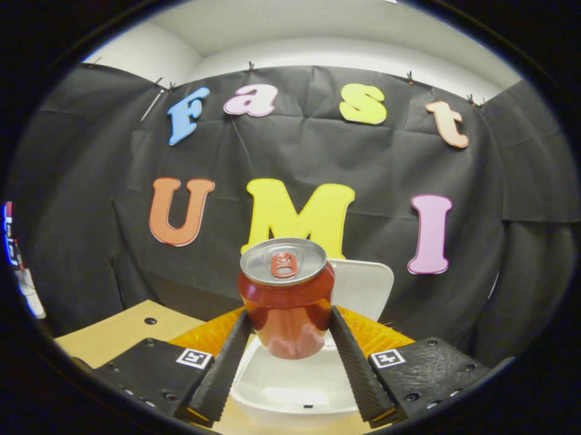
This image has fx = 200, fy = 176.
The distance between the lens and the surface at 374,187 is 23 in.
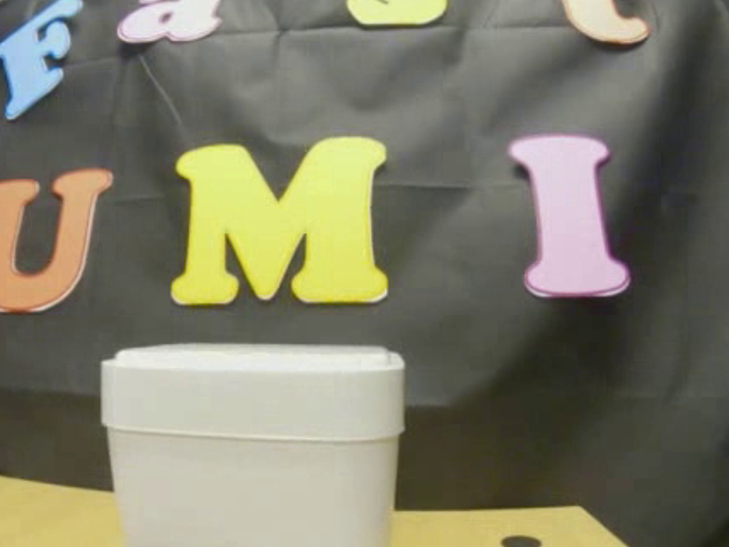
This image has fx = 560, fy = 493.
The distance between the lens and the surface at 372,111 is 35 in.
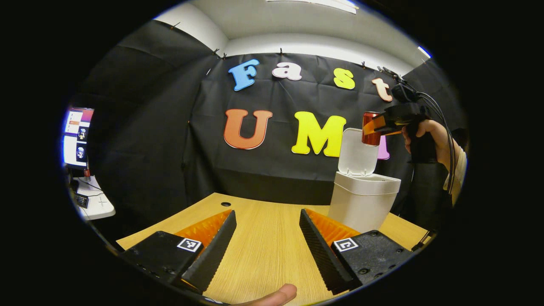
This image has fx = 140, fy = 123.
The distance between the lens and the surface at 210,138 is 29 in.
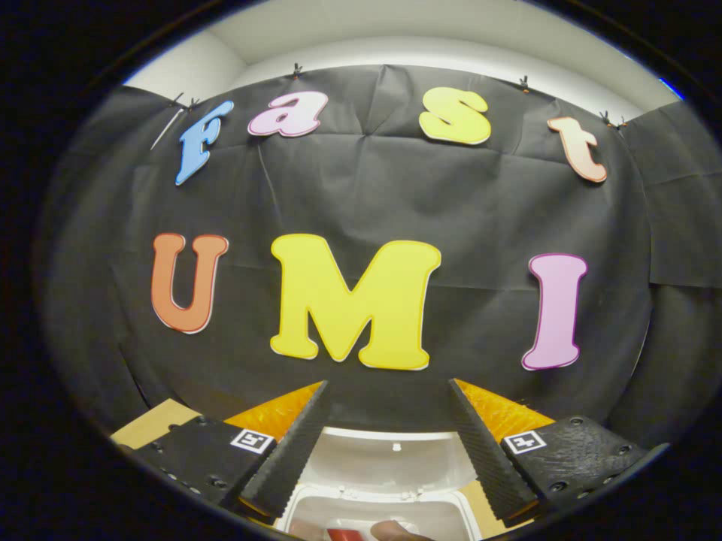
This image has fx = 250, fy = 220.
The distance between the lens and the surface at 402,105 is 19 in.
